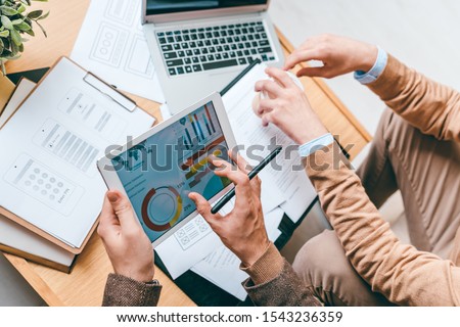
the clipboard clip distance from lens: 4 feet.
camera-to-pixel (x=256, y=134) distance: 4 feet.
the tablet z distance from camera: 4 feet.
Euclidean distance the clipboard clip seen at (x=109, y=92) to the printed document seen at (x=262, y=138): 1 foot.
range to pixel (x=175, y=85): 4 feet.
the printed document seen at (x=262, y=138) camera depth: 4 feet.
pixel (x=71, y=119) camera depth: 4 feet.
